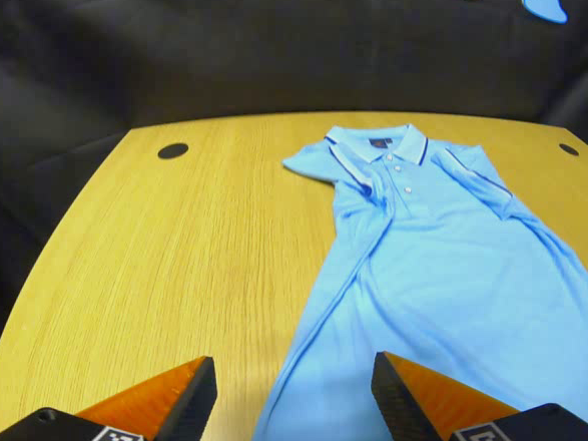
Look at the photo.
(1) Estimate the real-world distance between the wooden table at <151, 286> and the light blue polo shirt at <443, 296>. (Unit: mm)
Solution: 267 mm.
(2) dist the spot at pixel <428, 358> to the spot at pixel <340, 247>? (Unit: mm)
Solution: 142 mm.
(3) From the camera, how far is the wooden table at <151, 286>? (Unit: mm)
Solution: 277 mm.
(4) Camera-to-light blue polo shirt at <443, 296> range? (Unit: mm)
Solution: 252 mm.
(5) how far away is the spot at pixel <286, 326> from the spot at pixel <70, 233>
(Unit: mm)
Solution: 308 mm.
